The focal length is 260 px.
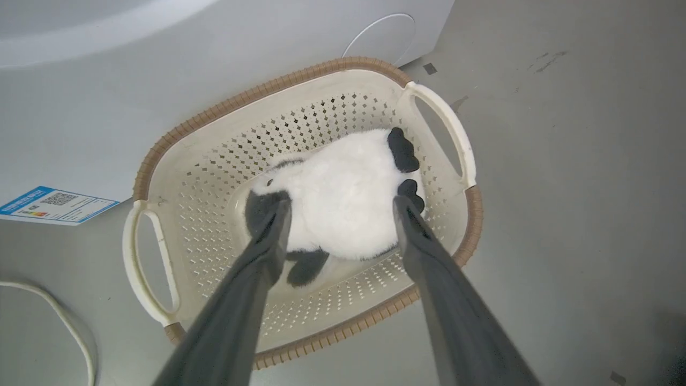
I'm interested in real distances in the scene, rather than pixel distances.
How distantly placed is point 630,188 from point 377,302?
44.1cm

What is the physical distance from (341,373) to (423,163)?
0.293m

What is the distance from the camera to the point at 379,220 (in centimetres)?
25.8

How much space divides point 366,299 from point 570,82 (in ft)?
1.603

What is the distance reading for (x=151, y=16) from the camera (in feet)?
0.620

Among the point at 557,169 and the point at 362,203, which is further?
the point at 557,169

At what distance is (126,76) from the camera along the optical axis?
0.214m

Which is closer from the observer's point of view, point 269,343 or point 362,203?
point 269,343

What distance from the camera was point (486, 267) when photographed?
14.15 inches

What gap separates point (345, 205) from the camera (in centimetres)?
26.0

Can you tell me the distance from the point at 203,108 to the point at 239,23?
0.106 m

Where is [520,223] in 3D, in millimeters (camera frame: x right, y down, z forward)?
(261, 54, 370)

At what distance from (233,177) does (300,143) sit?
10.0 cm

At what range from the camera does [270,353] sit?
20.1 centimetres

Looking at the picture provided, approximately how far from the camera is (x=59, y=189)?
29.0 centimetres

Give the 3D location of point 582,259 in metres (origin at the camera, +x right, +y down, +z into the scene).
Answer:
(0.340, 0.103, 0.352)

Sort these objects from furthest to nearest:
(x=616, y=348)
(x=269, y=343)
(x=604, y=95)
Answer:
(x=604, y=95) > (x=616, y=348) > (x=269, y=343)

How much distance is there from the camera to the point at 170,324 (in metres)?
0.212

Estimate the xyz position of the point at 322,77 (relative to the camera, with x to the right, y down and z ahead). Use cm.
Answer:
(-1.8, -11.7, 28.1)

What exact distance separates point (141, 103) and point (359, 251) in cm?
25.7

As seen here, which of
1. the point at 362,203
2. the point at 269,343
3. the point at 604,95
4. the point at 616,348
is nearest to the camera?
the point at 269,343

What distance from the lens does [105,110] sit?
0.232 m
